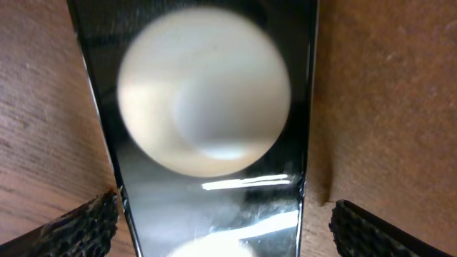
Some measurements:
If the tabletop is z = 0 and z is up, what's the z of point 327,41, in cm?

0.0 cm

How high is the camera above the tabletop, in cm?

8.5 cm

